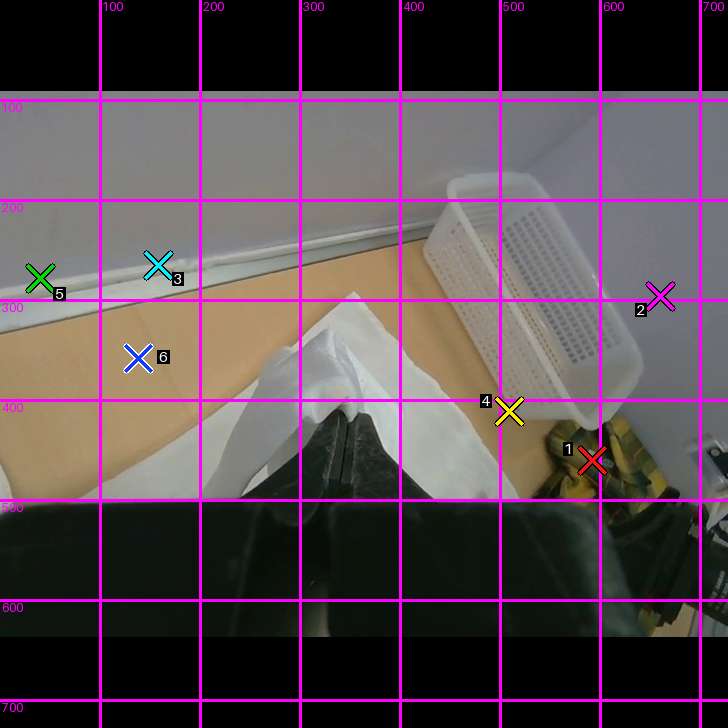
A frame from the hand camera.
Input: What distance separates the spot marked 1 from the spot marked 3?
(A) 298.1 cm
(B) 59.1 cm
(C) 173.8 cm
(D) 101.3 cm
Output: (B)
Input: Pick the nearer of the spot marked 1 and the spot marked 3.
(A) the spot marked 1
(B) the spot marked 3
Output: (B)
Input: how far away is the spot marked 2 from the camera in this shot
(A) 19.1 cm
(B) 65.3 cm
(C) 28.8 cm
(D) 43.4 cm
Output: (B)
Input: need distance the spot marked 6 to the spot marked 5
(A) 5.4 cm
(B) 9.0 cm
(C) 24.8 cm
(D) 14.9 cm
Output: (B)
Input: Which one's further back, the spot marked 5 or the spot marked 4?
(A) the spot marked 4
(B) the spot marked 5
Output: (A)
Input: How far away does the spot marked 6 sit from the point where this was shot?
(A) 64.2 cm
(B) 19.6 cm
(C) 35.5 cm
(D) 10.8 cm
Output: (C)
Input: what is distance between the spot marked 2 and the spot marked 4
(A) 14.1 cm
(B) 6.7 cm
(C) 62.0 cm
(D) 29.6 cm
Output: (D)
